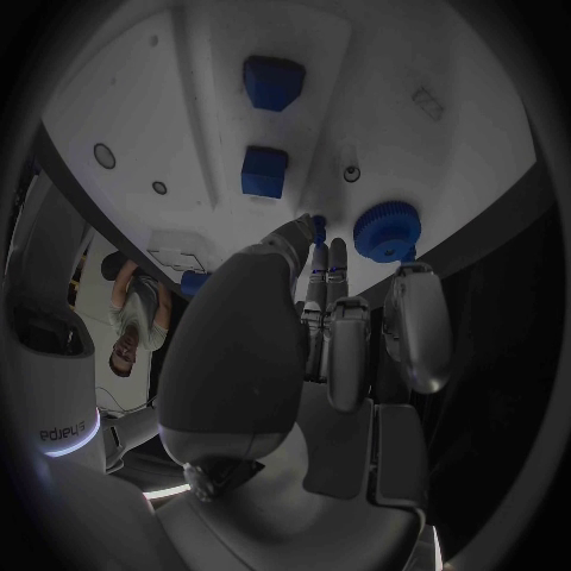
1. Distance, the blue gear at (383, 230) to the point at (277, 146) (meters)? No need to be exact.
approximately 0.09 meters
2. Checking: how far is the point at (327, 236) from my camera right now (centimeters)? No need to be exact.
approximately 15 centimeters
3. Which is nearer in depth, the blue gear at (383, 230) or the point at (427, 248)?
the blue gear at (383, 230)
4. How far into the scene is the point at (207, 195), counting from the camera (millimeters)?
approximately 101 millimeters
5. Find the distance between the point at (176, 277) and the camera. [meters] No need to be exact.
approximately 0.28 meters
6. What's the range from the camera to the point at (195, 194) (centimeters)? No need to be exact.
approximately 10 centimeters
